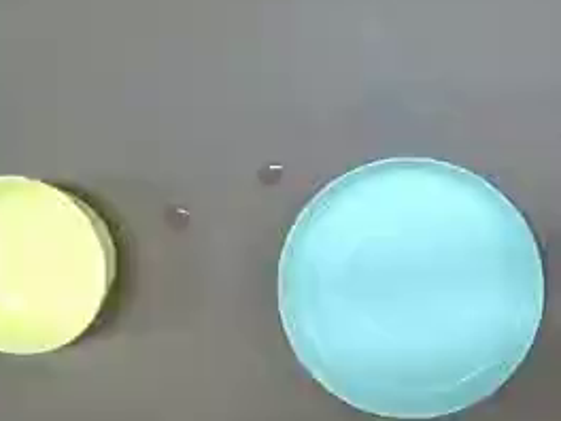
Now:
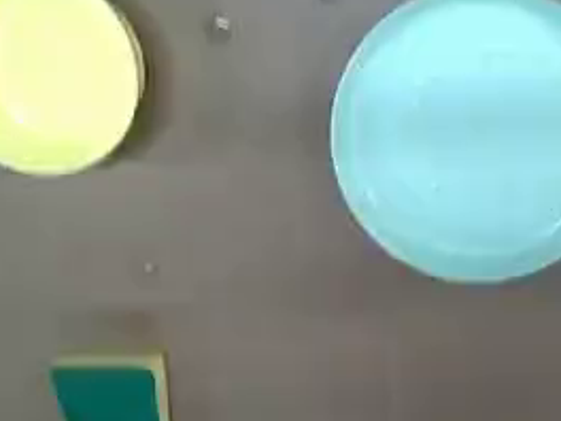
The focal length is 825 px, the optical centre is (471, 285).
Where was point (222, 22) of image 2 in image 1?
[182, 211]
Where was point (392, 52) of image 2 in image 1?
[326, 223]
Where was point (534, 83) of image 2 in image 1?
[454, 238]
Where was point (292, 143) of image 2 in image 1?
[247, 309]
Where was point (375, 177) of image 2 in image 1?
[321, 332]
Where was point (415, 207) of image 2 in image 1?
[360, 356]
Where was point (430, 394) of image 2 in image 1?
out of view
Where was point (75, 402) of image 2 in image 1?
out of view
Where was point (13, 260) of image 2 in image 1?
out of view
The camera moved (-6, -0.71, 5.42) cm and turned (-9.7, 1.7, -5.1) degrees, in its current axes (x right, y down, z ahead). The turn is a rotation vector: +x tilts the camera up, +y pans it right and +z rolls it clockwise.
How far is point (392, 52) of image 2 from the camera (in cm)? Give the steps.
Match in image 1: (326, 223)
Lens distortion: small
With the camera's turn undone = (326, 223) rotated by (9.7, -1.7, 5.1) degrees = (309, 64)
Disparity in x = 309 - 392 = -83 px
Pixels from centre = 309 - 471 = -162 px
Depth = (focal length · move right - pixels from centre · move ahead) / disparity = (825 · (-6) - (-162) · 5.42) / (-83) = (-4950 - (-878.04)) / (-83) = -4071.96 / (-83) = 49.1 cm
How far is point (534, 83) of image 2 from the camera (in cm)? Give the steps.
Match in image 1: (454, 238)
Lens distortion: small
With the camera's turn undone = (454, 238) rotated by (9.7, -1.7, 5.1) degrees = (439, 93)
Disparity in x = 439 - 534 = -95 px
Pixels from centre = 439 - 471 = -32 px
Depth = (focal length · move right - pixels from centre · move ahead) / disparity = (825 · (-6) - (-32) · 5.42) / (-95) = (-4950 - (-173.44)) / (-95) = -4776.56 / (-95) = 50.3 cm
